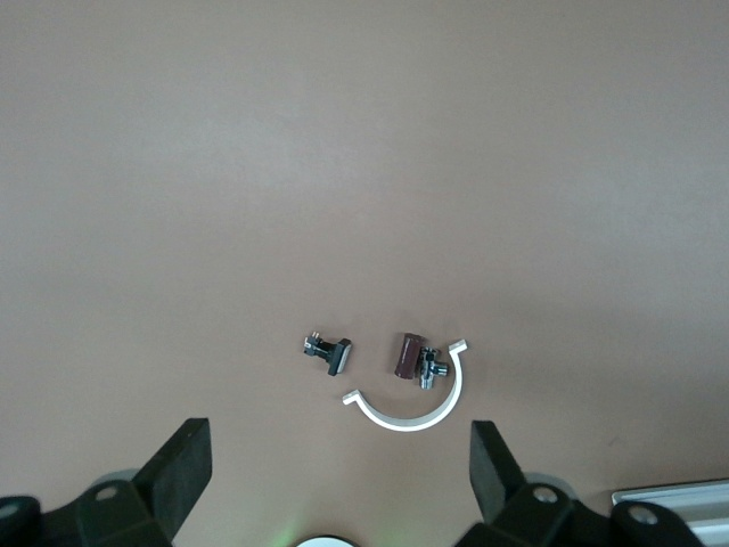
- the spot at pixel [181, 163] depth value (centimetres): 64.0
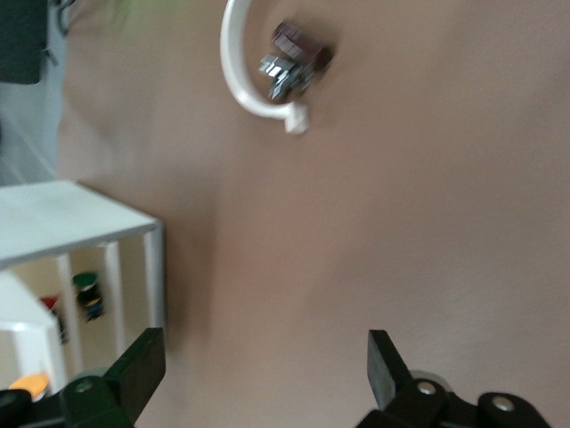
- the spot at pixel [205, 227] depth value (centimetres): 51.7
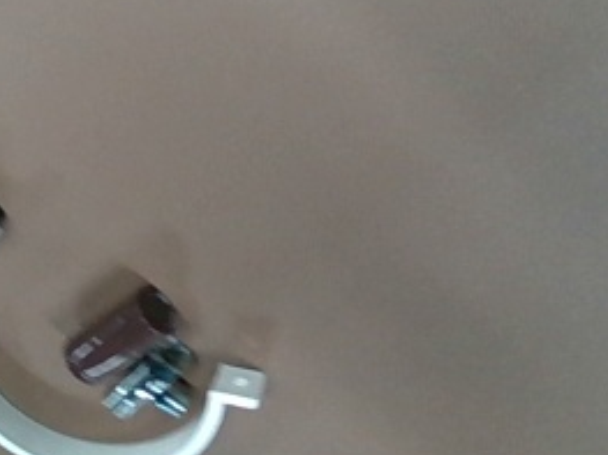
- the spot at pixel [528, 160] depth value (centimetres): 43.1
